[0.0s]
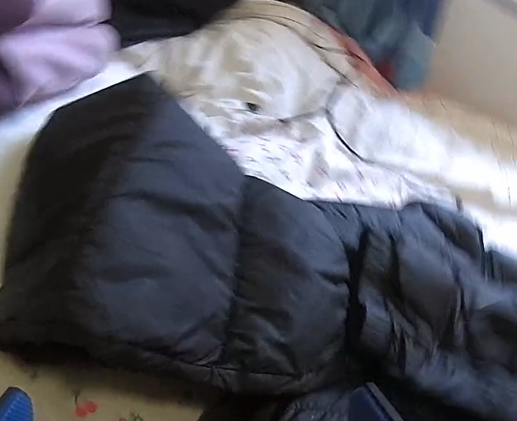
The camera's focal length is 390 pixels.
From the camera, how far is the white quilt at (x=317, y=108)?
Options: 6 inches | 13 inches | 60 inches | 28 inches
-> 28 inches
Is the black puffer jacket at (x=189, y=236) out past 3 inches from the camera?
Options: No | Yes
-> Yes
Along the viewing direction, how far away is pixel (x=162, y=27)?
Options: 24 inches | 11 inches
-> 24 inches
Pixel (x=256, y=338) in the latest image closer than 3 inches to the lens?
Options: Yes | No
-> No
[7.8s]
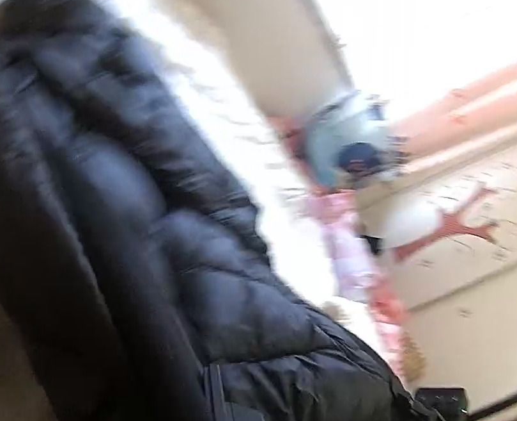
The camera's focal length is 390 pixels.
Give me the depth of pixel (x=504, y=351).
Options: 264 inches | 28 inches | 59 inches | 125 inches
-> 59 inches
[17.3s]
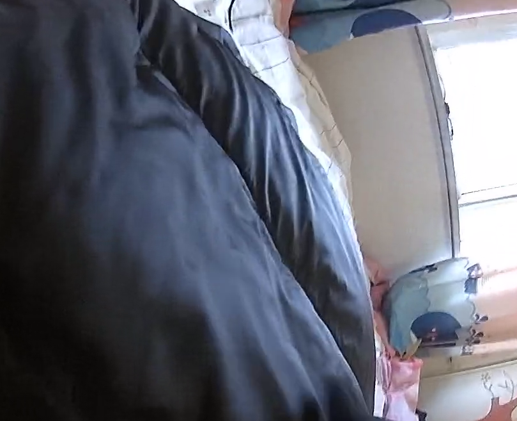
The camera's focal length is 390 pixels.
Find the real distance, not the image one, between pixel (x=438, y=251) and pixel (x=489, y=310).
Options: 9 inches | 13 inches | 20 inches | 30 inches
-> 13 inches
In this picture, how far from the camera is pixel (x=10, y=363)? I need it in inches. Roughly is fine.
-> 3 inches
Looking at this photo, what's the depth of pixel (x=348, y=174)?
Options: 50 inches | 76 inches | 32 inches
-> 50 inches
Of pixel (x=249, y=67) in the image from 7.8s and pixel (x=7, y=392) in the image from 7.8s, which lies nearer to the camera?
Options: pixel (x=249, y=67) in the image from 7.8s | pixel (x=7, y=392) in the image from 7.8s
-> pixel (x=7, y=392) in the image from 7.8s
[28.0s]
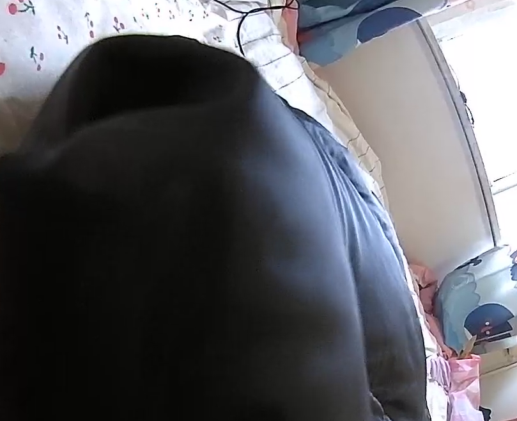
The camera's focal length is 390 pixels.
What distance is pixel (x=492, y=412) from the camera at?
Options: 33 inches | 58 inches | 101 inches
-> 58 inches
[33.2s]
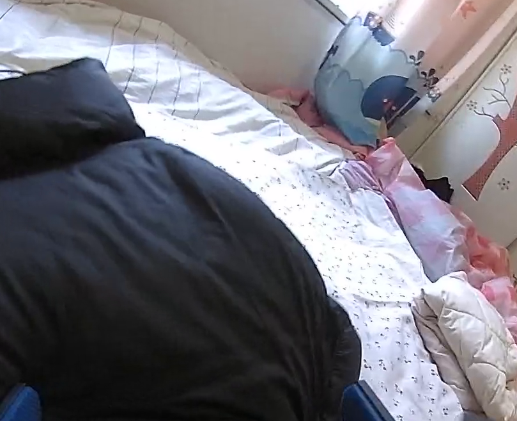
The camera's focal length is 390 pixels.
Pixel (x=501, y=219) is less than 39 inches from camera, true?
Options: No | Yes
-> No
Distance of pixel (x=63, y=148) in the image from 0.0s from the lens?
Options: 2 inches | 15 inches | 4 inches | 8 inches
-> 8 inches
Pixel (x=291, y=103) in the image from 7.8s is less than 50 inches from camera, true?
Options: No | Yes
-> No
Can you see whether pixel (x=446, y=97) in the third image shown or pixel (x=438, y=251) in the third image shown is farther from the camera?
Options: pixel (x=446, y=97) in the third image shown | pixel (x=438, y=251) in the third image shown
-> pixel (x=438, y=251) in the third image shown
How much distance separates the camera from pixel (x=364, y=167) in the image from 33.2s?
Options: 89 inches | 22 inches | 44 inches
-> 44 inches
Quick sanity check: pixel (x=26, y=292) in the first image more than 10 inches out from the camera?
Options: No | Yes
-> No
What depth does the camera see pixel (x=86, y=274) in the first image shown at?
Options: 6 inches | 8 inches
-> 6 inches
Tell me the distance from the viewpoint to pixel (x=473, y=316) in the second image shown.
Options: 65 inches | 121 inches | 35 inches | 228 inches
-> 65 inches
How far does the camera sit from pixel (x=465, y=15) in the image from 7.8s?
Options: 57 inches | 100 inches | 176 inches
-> 57 inches
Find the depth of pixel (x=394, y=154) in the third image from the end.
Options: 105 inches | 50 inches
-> 50 inches
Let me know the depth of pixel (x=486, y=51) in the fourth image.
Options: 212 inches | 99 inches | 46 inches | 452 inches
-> 46 inches
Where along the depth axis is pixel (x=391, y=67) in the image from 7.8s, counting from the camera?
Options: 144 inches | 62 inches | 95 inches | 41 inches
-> 62 inches
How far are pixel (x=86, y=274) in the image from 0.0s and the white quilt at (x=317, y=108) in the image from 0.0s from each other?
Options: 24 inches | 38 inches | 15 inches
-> 24 inches
